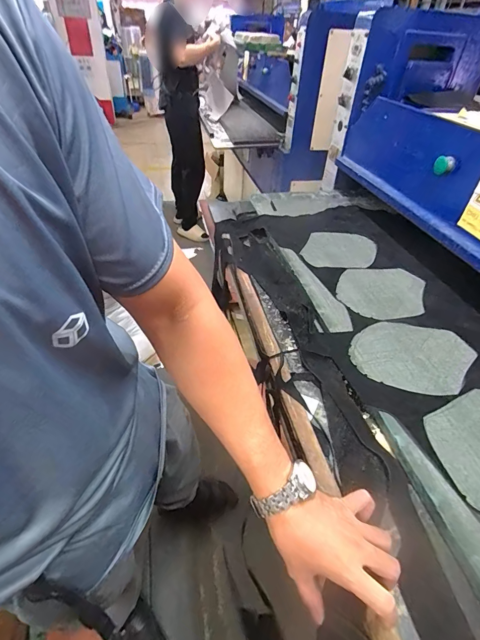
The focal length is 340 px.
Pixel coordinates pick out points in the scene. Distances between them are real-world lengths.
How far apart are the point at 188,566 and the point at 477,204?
131.0cm

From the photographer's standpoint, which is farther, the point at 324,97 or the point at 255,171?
the point at 255,171

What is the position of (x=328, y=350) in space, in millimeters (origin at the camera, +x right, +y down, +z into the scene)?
(166, 57, 645)

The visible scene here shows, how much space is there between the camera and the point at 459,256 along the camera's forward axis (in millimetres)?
743

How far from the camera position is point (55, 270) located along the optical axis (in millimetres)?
215

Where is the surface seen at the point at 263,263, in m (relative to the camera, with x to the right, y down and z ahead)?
(0.063, -0.151, 0.923)

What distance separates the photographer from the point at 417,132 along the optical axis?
862 millimetres

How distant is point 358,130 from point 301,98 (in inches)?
33.81

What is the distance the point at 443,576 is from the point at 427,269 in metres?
0.675

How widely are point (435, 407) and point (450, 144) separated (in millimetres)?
594

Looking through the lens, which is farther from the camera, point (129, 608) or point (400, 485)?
point (129, 608)

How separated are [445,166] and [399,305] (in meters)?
0.347

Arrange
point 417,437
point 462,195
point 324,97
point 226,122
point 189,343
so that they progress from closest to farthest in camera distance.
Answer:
1. point 189,343
2. point 417,437
3. point 462,195
4. point 324,97
5. point 226,122

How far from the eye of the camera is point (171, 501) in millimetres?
1011

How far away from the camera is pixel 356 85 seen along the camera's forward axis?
107.8 cm

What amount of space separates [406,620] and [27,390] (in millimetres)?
453

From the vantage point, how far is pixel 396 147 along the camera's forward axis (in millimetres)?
931

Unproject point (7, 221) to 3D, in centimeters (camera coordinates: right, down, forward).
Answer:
(-12.3, -5.2, 18.3)

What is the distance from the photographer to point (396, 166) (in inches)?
36.96

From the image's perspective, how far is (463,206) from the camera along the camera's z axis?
78.5 centimetres

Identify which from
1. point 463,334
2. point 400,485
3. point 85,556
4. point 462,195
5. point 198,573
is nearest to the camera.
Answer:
point 85,556

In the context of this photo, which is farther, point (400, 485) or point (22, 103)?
point (400, 485)

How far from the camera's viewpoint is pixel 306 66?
5.608 ft
